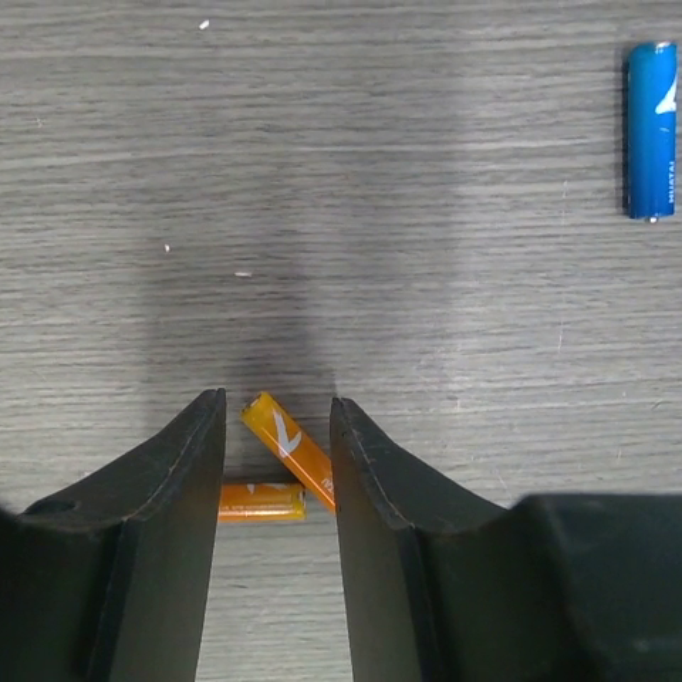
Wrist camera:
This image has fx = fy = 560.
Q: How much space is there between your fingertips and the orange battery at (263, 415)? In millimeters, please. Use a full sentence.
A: The separation between the fingertips and the orange battery at (263, 415) measures 4 mm.
